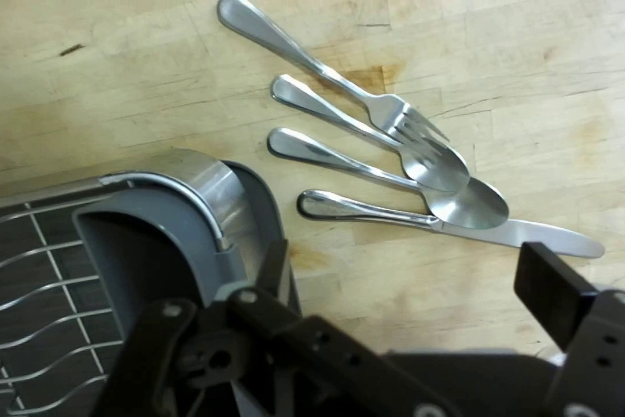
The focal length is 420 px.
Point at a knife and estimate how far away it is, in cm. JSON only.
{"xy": [321, 204], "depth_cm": 34.9}
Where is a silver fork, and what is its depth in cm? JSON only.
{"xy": [396, 117], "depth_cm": 32.5}
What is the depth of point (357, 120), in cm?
32.9
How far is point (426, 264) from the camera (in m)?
0.36
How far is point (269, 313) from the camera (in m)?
0.11
